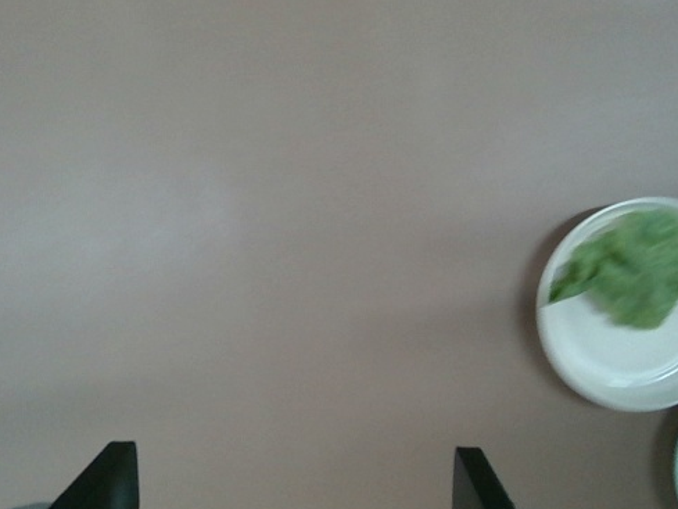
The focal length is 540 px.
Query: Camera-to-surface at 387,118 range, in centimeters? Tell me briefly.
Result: Around 51.1 centimeters.
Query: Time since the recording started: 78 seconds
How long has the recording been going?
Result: 78 seconds
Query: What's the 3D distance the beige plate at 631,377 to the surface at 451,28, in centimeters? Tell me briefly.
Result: 37.6 centimeters
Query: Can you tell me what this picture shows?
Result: A robot gripper's two dark fingers are over a plain greyish-beige surface, with a white plate holding some leafy greens at the right edge.
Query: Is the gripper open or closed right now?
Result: It's open
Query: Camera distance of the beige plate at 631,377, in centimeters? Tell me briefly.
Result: Roughly 51.8 centimeters.
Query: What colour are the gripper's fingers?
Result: Black
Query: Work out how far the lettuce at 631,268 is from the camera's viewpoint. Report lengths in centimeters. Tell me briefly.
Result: About 50.6 centimeters.
